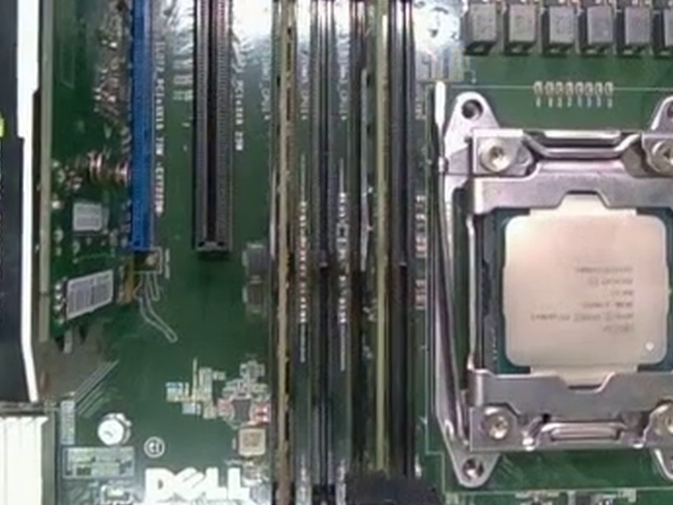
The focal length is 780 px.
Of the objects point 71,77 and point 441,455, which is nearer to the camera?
point 71,77

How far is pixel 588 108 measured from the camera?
20.5cm

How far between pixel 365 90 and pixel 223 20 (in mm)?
41

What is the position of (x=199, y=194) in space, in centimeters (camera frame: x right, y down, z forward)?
(-3.5, -1.5, 19.6)

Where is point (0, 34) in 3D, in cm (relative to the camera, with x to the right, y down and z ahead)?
(-5.7, -3.7, 12.9)

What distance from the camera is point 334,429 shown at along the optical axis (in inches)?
7.91

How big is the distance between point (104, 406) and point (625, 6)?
17.3 centimetres

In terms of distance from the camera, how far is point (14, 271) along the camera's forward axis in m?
0.130

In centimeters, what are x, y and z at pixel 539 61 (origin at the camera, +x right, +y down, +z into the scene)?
(5.4, -5.1, 20.4)

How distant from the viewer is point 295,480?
0.201 meters

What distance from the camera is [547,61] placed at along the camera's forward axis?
0.670 ft

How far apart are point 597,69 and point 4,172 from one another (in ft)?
0.497

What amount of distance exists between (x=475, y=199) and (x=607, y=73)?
5.2 cm

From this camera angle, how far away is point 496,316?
20.1 centimetres

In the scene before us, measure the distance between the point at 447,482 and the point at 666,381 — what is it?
0.206ft

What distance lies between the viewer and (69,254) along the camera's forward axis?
0.140m

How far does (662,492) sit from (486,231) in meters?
0.085

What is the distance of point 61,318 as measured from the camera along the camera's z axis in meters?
0.136

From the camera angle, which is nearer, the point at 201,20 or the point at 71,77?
the point at 71,77

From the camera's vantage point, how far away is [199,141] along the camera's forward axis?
0.197 meters

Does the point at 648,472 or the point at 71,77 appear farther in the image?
the point at 648,472
